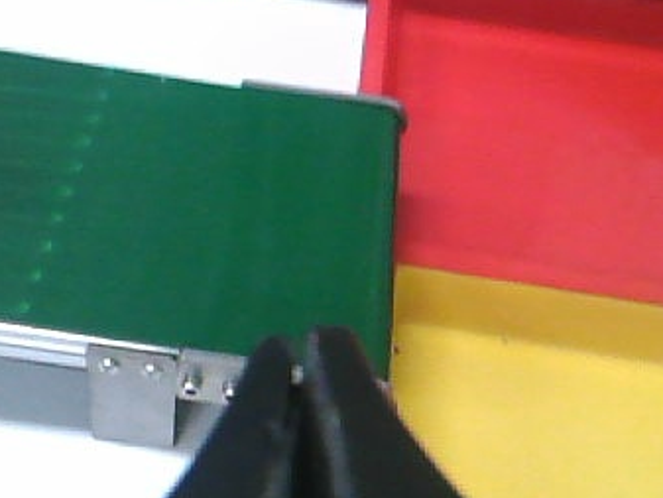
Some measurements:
- Find the real distance, not the image one, between the surface at column 327, row 217 and the surface at column 559, row 365. A rough figure will do. Tell me briefly.
- It comes to 134 mm.
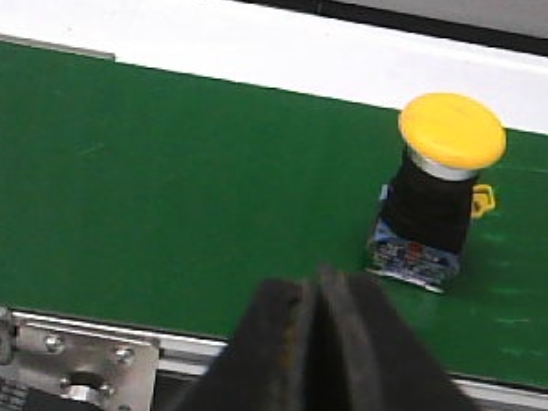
- Find the real distance, not the image one, between the surface at column 165, row 368 and the surface at column 389, row 117. A rough figure will do. Tell me briefly.
- It comes to 165 mm.
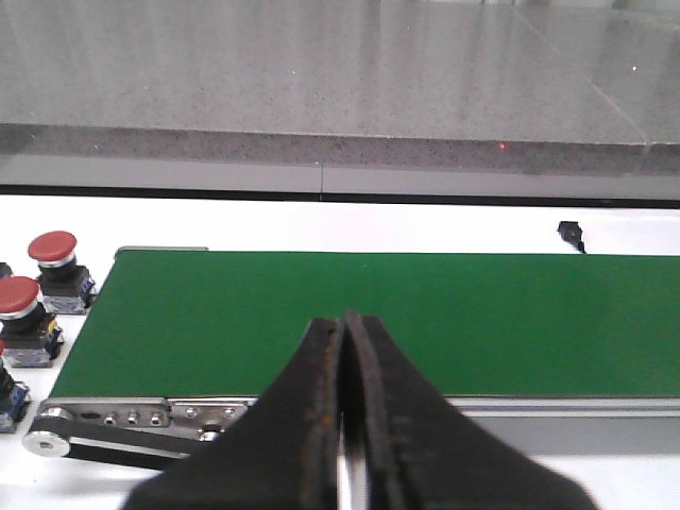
- Find the real distance, not the image one, between the surface at column 154, row 453 and the surface at column 14, row 145. A rough figure will do. Tell me briefly.
- It comes to 424 mm.
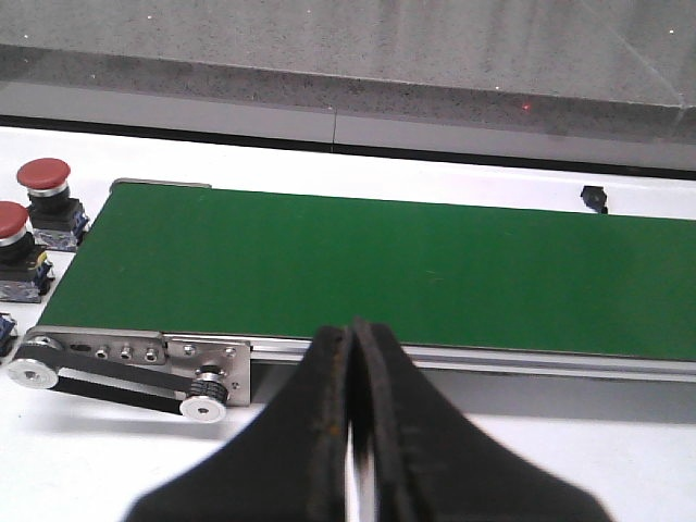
- Find the real distance, not the image one, between the surface at column 443, row 377 and the surface at column 524, row 358. A rough figure will do. Tell me briefly.
- It comes to 80 mm.
